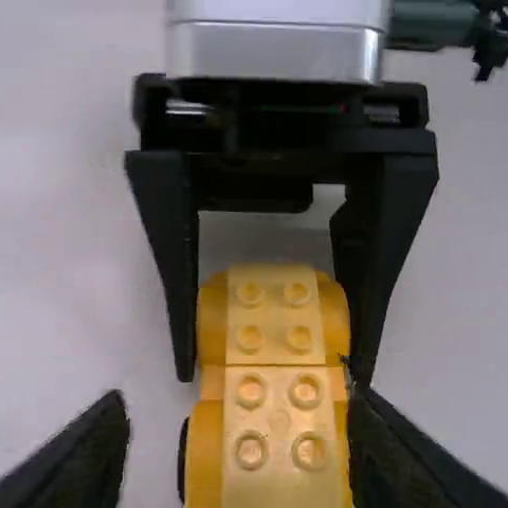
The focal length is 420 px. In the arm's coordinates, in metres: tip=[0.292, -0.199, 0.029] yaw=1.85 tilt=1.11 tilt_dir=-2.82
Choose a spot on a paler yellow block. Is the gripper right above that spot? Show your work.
Paler yellow block: at (266, 445)
Spot straight below the gripper: (243, 436)
Error right in the image ≈ 0.005 m
Error up in the image ≈ -0.003 m
Image right, in the arm's axes = (cos(yaw), sin(yaw)) = (cos(1.85), sin(1.85)) = (-0.276, 0.961)
Image up, in the arm's axes = (-sin(yaw), cos(yaw)) = (-0.961, -0.276)
Move = error right × image right + error up × image up = 0.005 × (-0.276, 0.961) + (-0.003) × (-0.961, -0.276) = (0.002, 0.006) m
Target = tip + move = (0.292, -0.199) + (0.002, 0.006) = (0.294, -0.193) m
Length of the move = √(0.002² + 0.006²) = 0.006 m
Lined up (within 0.02 m)? 0.006 < 0.02, so yes
